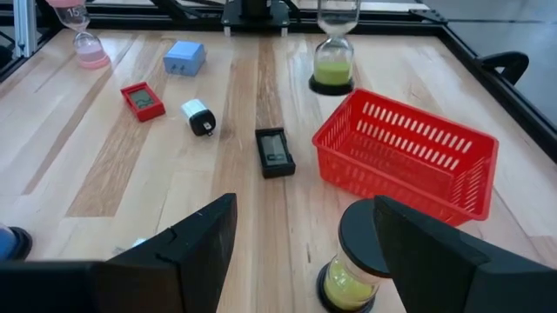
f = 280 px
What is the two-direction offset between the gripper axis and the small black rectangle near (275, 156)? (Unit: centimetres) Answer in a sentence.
The sideways and vertical offset from the gripper's axis to the small black rectangle near (275, 156) is 1.5 centimetres left and 5.3 centimetres down.
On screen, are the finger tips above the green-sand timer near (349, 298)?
Yes.
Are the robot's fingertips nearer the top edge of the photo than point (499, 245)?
Yes.
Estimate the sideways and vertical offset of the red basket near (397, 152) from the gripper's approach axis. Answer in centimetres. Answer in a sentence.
The alignment correction needed for the red basket near (397, 152) in the gripper's frame is 13.0 centimetres right and 5.7 centimetres down.
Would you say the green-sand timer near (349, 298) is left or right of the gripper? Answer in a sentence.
Relative to the gripper, the green-sand timer near (349, 298) is on the right.
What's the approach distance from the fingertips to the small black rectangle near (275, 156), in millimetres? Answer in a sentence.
In the pointing direction, the distance still to close between the jaws and the small black rectangle near (275, 156) is 194 millimetres.
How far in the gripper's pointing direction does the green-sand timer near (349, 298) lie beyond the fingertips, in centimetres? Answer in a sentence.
In the pointing direction, the distance still to close between the jaws and the green-sand timer near (349, 298) is 5.1 centimetres.
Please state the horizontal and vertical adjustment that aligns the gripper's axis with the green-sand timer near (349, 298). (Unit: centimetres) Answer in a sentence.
To line the gripper up with the green-sand timer near (349, 298) in its own frame, it should move 3.8 centimetres right and 10.3 centimetres down.
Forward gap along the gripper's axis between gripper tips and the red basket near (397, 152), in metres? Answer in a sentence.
Counting only the direction the gripper points, the red basket near (397, 152) is ahead of the jaw tips by 0.222 metres.
